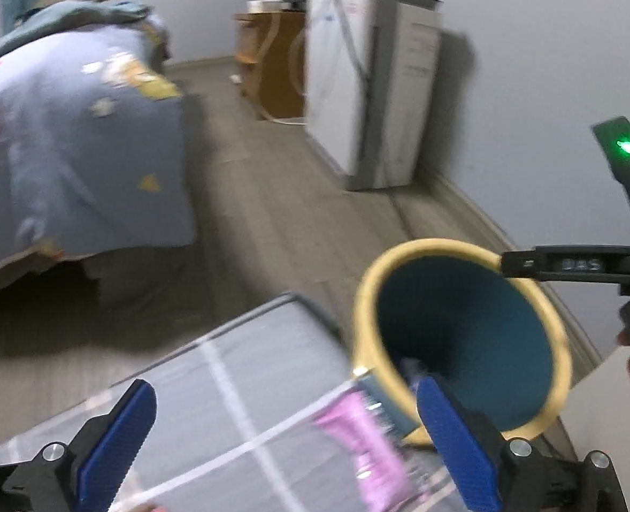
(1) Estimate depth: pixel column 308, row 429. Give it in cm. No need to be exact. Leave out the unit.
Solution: 25
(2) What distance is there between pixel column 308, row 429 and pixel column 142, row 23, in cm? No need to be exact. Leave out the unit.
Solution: 106
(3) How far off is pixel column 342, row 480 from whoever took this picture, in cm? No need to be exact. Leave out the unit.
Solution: 22
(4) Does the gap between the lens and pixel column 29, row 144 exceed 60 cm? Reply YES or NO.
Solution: NO
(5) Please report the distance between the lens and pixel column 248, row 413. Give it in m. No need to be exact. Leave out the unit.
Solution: 0.25
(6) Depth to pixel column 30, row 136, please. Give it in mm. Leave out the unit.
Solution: 319
